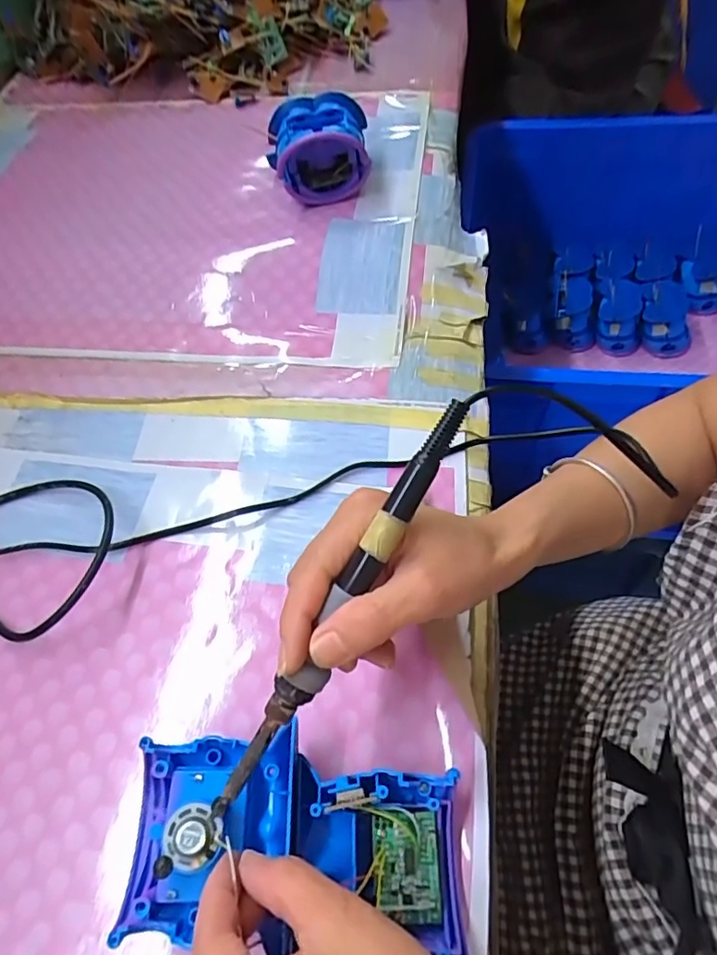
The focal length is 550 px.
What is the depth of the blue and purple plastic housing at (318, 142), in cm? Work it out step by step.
Edge pixels: (318, 94), (318, 205)
True size across the line of sight ≈ 10.3 cm
Apparent size = 205 - 94 = 111 px
Distance from the camera = focal length · true size / apparent size = 550 · 10.3 / 111 = 51.0 cm
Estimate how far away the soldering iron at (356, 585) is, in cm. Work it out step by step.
Edge pixels: (464, 400), (219, 819)
True size across the line of sight ≈ 21.1 cm
Apparent size = √((464 - 219)² + (819 - 400)²) = 485 px
Distance from the camera = focal length · true size / apparent size = 550 · 21.1 / 485 = 23.9 cm
